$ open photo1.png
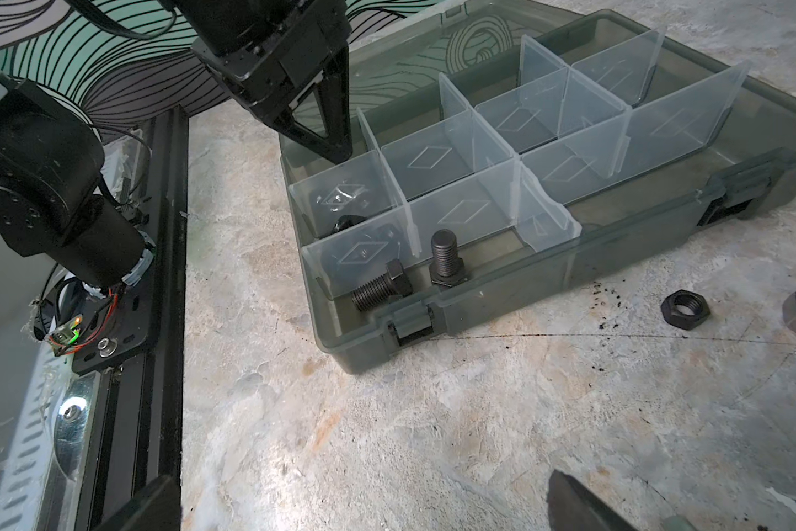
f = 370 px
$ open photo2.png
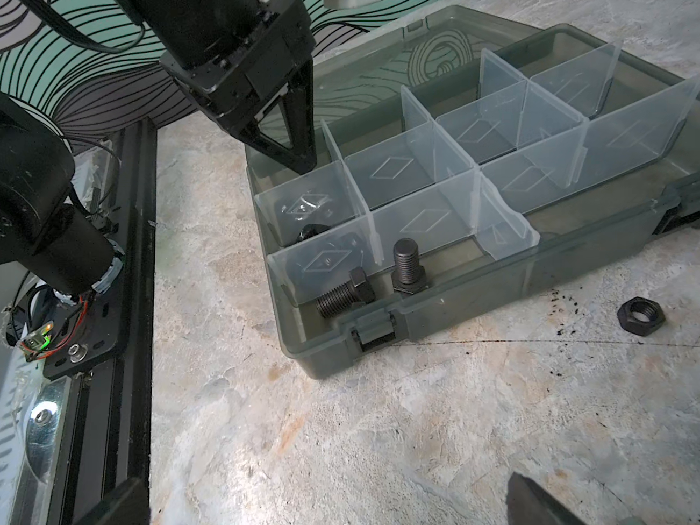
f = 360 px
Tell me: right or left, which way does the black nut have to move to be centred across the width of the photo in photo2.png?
left
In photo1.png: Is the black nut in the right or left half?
right
